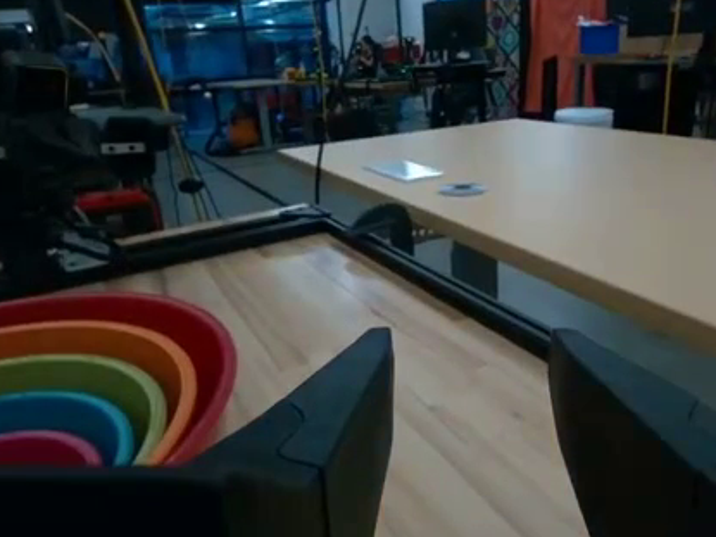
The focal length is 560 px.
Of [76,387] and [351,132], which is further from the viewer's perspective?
[351,132]

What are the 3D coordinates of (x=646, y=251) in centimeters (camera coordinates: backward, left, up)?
(-55.0, -29.8, 1.8)

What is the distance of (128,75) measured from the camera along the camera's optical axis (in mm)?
1368

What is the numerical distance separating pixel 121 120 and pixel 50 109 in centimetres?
6.4

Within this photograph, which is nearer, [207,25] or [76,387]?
[76,387]

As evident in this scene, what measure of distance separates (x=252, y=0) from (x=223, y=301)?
5319 millimetres

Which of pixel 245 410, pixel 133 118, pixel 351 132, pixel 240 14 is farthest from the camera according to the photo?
pixel 240 14

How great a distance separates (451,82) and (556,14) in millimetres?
843

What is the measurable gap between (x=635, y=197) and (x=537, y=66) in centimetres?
342.0

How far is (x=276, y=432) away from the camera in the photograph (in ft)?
0.22

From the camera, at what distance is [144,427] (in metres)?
0.29

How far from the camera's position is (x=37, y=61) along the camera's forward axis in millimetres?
541

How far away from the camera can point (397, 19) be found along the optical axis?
5098 mm

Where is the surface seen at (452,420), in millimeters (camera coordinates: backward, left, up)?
(-387, -67, -106)

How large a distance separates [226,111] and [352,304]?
5.10m

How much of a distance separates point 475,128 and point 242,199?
233.9cm

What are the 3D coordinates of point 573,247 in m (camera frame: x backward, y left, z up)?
(-0.581, -0.232, 0.022)

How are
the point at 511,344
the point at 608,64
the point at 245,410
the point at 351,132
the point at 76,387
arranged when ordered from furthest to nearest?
the point at 351,132 > the point at 608,64 > the point at 511,344 > the point at 245,410 > the point at 76,387

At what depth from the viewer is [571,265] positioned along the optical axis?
0.54 metres

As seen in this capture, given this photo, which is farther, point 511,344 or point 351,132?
point 351,132

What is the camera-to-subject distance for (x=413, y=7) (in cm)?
513.9

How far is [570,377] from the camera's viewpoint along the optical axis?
91mm

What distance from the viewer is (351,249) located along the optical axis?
0.76m
